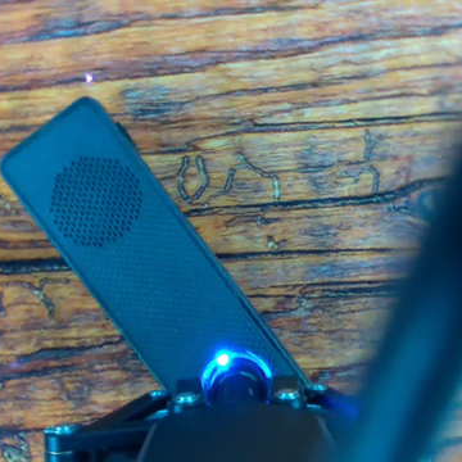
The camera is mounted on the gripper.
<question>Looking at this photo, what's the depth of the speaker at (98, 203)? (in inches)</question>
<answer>11.1in</answer>
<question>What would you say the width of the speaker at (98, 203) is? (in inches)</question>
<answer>2.3in</answer>
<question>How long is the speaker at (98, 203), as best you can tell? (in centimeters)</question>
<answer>14.0cm</answer>
